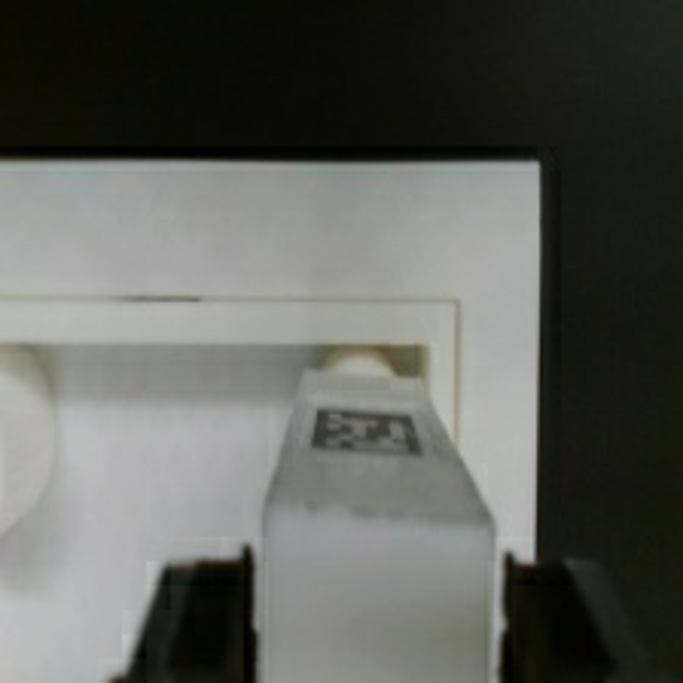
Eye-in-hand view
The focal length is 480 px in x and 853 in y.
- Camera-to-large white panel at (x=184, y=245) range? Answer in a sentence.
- From the lens, the large white panel at (x=184, y=245) is about 4.9 in away.
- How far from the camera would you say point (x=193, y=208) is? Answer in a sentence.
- The camera's distance to point (x=193, y=208) comes out to 4.9 in.
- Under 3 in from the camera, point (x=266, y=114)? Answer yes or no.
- No.
